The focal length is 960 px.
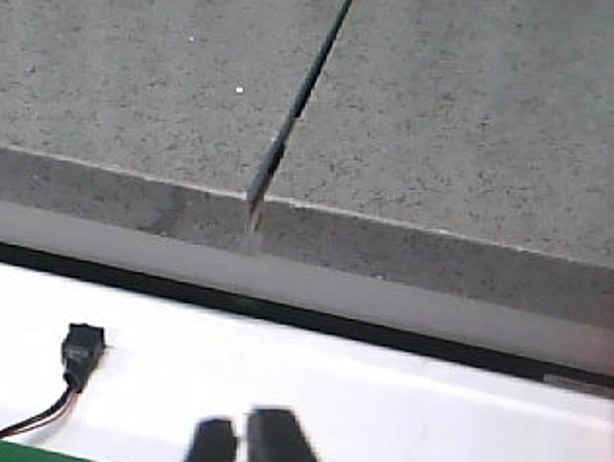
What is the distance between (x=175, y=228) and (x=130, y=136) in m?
0.061

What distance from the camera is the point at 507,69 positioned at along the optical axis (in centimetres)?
65.6

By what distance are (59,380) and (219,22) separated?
286mm

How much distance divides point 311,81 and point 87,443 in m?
0.275

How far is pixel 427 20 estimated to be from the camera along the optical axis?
0.707m

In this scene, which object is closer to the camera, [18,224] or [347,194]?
[347,194]

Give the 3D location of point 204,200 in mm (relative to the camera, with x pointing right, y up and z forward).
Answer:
(-56, 16, 518)

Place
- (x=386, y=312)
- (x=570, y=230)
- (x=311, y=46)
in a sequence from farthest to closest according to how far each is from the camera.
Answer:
(x=311, y=46)
(x=386, y=312)
(x=570, y=230)

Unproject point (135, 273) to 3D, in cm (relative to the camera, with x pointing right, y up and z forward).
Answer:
(-10.6, -2.6, 58.8)

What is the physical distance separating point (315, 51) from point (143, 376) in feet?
0.833

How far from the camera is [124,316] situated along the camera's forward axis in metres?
0.567

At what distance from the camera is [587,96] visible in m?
0.636

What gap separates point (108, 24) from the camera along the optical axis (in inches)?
25.83

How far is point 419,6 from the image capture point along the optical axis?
724mm

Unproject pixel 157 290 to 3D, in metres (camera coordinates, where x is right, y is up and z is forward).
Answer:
(-0.092, -0.037, 0.587)

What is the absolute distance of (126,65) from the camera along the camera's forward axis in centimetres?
61.1

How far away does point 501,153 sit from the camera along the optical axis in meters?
0.572

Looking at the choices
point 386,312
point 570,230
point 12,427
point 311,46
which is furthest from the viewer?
point 311,46

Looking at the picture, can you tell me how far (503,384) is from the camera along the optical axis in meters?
0.557

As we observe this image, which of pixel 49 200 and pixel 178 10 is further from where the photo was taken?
pixel 178 10

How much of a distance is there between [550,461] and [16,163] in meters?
0.329

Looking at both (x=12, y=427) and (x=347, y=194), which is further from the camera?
(x=347, y=194)

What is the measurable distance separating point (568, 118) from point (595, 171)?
5.7 cm
